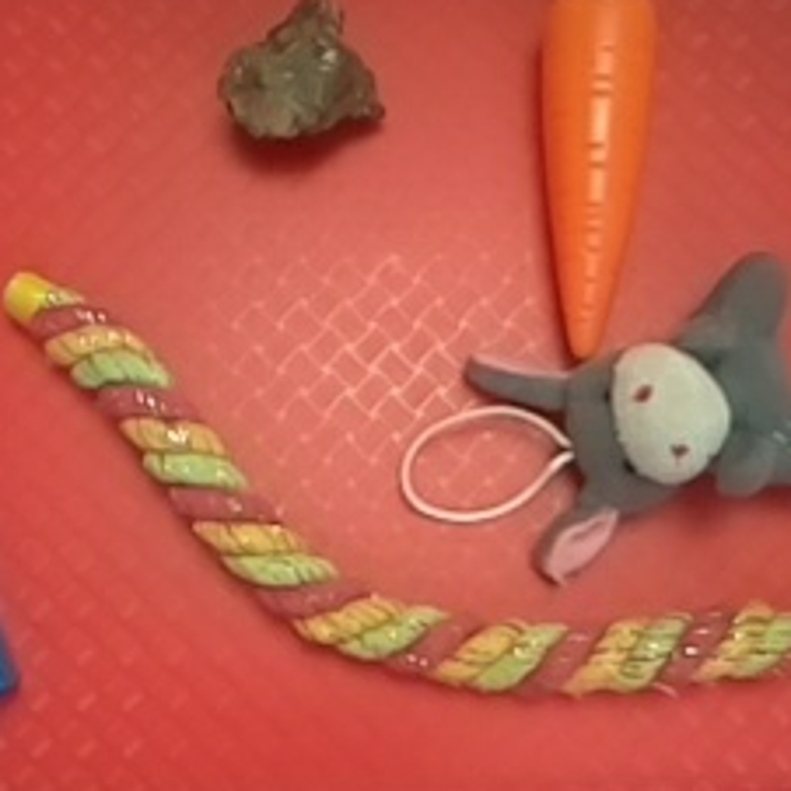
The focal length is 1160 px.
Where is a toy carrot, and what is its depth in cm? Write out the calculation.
Pixel: (600, 89)
Edge pixels: (540, 105), (649, 113)
Span in the image = √((649 - 540)² + (113 - 105)²) = 109 px
Real span ≈ 2.7 cm
Depth = focal length × real span / span in the image = 1160 × 2.7 / 109 = 28.7 cm
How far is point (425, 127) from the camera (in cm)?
30.3
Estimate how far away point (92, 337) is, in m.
0.286
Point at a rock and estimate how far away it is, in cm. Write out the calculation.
Pixel: (299, 71)
Edge pixels: (229, 118), (356, 51)
Span in the image = √((356 - 229)² + (118 - 51)²) = 144 px
Real span ≈ 3.5 cm
Depth = focal length × real span / span in the image = 1160 × 3.5 / 144 = 28.2 cm
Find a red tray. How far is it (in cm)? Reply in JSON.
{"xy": [372, 754], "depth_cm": 28.8}
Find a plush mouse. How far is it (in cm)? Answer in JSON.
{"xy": [705, 414], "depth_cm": 25.8}
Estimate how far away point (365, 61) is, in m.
0.304
